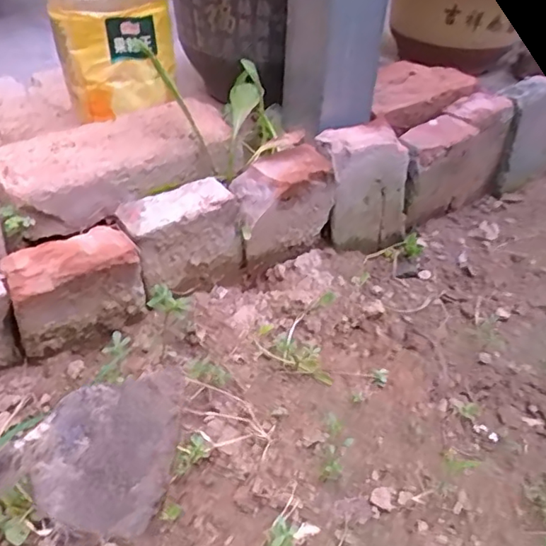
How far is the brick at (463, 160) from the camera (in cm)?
75.8
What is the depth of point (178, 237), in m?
0.543
